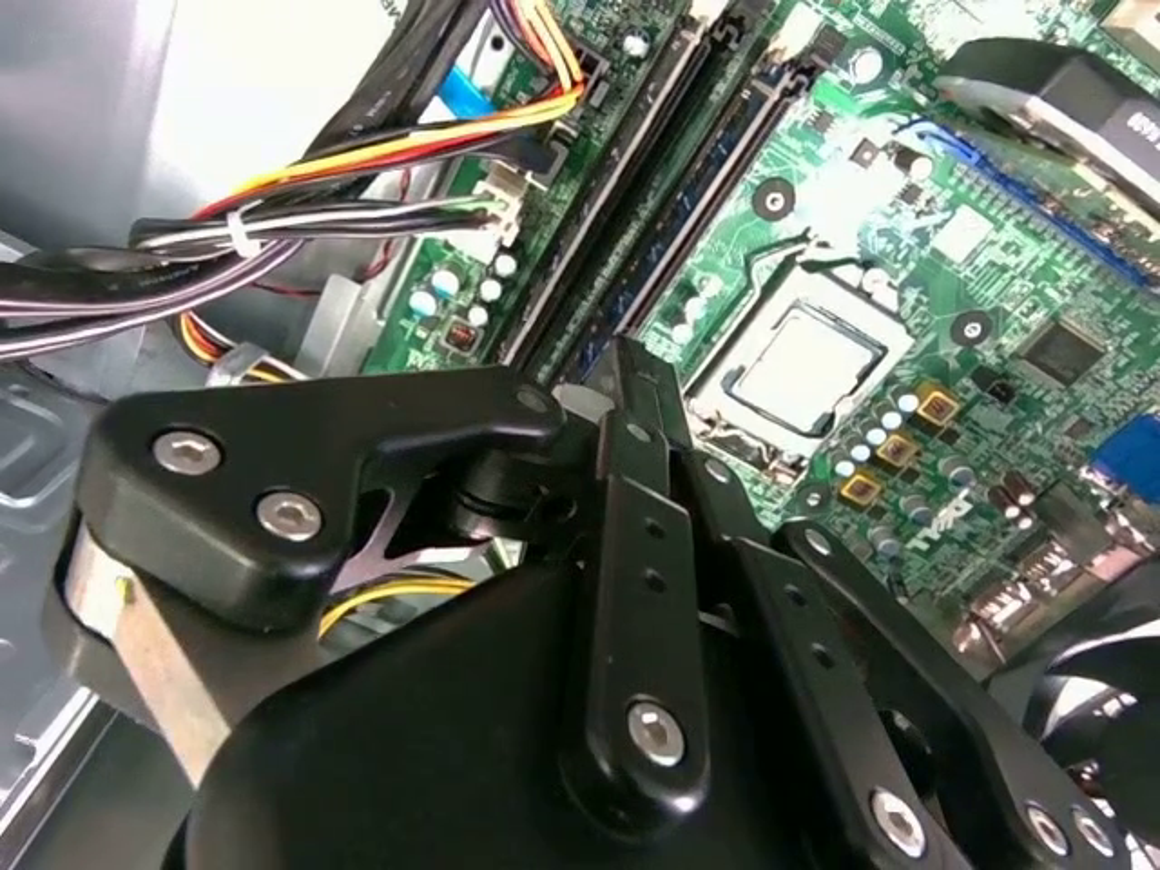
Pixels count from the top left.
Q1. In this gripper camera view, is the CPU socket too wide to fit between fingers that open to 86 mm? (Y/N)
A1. N.

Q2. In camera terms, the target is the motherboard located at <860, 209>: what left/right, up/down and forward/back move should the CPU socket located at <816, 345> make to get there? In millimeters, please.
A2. 7 mm to the right, 36 mm up, 17 mm back.

